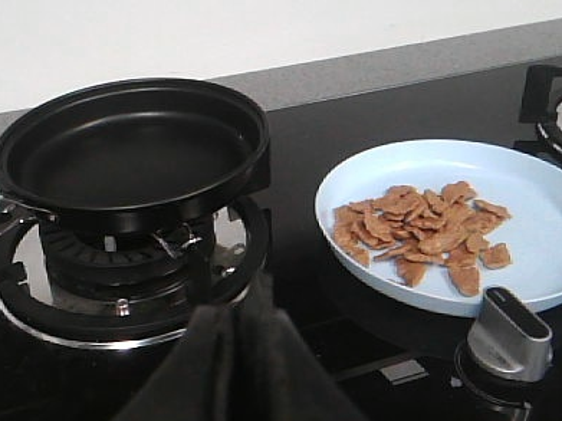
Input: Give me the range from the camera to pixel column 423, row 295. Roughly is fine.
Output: Approximately 16 in.
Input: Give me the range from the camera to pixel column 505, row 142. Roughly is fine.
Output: Approximately 23 in.
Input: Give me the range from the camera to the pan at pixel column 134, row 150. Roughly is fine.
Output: Approximately 18 in.
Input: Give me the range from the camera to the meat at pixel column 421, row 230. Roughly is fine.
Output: Approximately 18 in.
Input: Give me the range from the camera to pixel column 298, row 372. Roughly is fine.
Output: Approximately 4 in.
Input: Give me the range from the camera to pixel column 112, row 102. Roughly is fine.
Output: Approximately 19 in.
